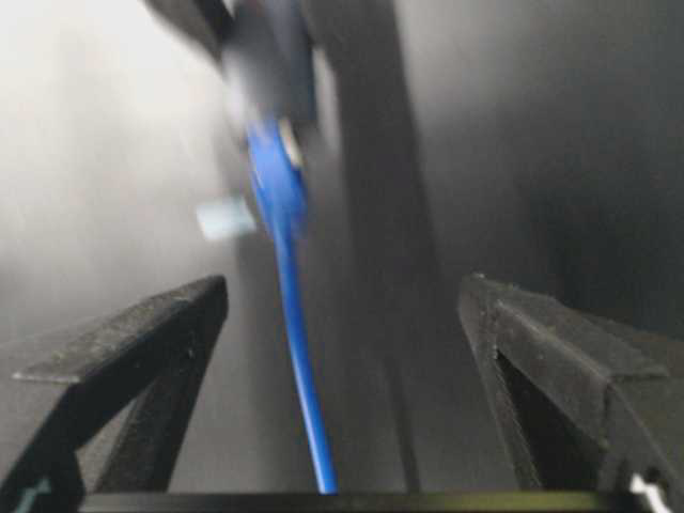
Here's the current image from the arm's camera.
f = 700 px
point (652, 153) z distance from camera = 220 mm
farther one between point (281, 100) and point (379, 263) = point (379, 263)
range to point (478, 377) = 213 mm
